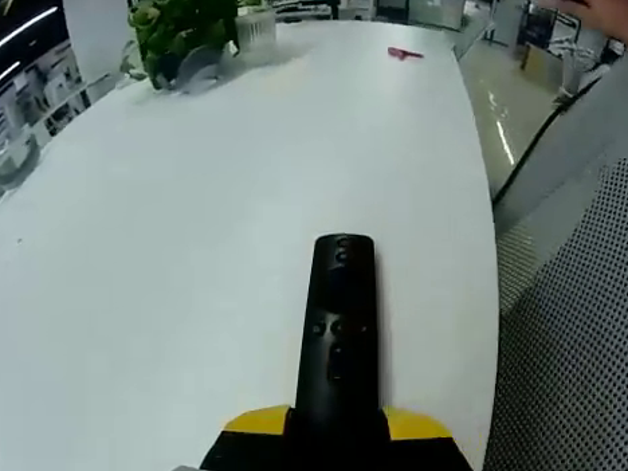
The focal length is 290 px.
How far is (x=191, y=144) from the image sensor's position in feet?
1.05

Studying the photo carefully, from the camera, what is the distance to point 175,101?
45.4cm

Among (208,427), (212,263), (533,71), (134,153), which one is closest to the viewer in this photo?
(208,427)

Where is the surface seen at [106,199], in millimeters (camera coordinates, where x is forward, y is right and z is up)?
(273, -250, 51)

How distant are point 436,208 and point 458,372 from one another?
12.9 cm

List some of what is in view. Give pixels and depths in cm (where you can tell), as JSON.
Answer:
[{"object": "white table", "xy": [163, 258], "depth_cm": 20.4}, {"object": "grey mesh chair", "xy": [619, 325]}, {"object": "slim black remote control", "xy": [341, 352], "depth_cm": 11.7}, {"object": "potted green plant", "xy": [189, 14]}]

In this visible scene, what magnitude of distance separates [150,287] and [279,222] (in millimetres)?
112

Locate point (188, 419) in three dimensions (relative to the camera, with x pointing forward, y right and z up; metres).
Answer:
(0.125, -0.075, -0.101)

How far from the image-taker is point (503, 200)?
0.21 meters

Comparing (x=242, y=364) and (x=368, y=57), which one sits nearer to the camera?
(x=242, y=364)

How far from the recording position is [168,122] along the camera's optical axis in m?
0.38

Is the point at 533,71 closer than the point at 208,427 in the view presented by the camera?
No

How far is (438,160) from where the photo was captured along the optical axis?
0.26 metres

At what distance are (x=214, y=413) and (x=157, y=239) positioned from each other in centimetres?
15.2

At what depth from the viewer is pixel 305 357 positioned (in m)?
0.12

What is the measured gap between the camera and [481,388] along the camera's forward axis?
120mm

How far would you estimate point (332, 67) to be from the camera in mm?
480

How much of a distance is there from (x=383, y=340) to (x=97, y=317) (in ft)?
0.71
